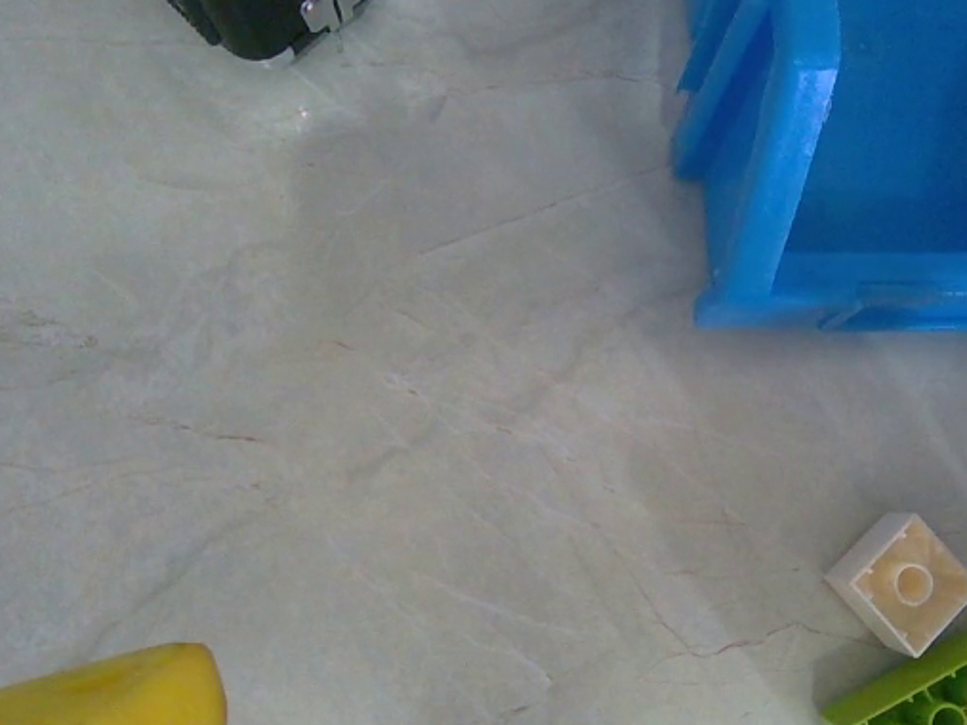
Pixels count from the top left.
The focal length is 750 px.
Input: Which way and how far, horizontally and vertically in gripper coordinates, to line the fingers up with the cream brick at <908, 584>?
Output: Right 100 mm, then down 82 mm
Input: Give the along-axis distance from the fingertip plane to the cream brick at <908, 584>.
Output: Approximately 117 mm
